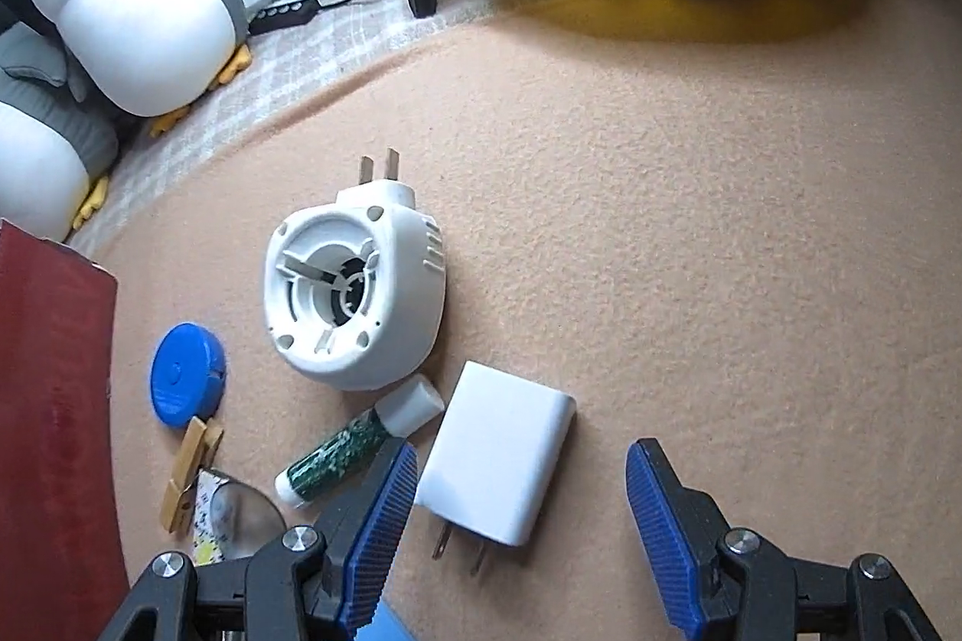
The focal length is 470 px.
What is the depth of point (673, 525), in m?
0.08
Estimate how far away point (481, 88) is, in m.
0.20
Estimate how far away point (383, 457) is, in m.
0.11
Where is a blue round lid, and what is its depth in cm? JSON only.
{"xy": [187, 367], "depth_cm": 17.7}
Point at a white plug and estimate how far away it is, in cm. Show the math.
Position in the image: (502, 432)
Edge pixels: (430, 452), (544, 493)
Apparent size = sqrt((544 - 430)**2 + (493 - 452)**2) = 121 px
Real size ~ 3.5 cm
Depth = focal length * real size / apparent size = 470 * 3.5 / 121 = 13.6 cm
